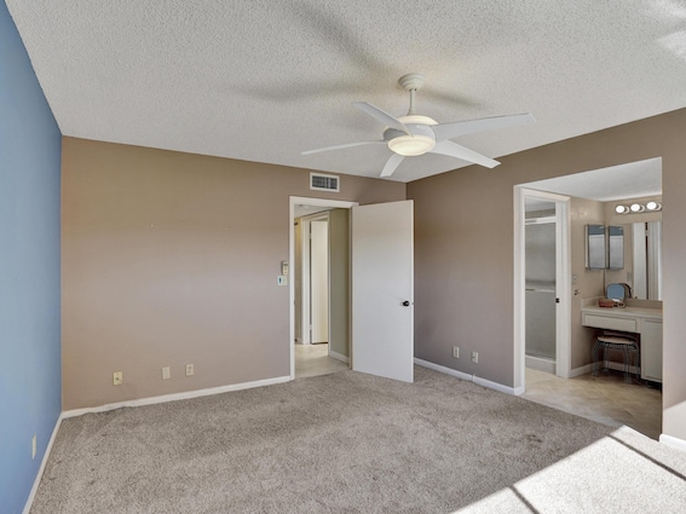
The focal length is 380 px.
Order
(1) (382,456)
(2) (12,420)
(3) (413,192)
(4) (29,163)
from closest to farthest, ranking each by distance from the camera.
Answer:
1. (2) (12,420)
2. (4) (29,163)
3. (1) (382,456)
4. (3) (413,192)

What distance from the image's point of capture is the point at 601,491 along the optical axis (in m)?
2.30

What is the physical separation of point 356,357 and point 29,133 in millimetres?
3866

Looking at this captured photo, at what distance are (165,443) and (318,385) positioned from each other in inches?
69.4

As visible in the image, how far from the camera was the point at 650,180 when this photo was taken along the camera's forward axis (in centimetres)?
388

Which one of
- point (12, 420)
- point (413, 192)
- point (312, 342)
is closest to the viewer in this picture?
point (12, 420)

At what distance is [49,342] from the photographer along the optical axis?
2.74 meters

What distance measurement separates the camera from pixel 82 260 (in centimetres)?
334

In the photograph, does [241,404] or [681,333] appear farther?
[241,404]

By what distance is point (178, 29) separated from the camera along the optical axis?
1.87 meters

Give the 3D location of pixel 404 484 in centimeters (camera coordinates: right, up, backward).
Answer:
(37, -139, -235)

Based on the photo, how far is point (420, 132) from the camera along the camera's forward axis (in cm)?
218

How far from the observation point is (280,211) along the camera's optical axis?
173 inches

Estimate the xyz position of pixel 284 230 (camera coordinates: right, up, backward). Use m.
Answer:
(-0.68, 0.31, -4.41)

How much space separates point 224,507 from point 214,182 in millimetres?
2971

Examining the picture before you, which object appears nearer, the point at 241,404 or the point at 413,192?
the point at 241,404

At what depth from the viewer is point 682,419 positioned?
285cm

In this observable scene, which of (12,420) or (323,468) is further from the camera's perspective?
(323,468)

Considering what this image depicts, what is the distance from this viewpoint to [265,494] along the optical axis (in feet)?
7.31

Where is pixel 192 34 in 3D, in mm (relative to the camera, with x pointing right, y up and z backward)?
(-758, 1123, -1910)

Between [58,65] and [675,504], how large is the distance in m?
4.30

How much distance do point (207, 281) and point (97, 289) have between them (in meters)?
0.97

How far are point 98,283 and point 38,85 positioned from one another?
173 centimetres
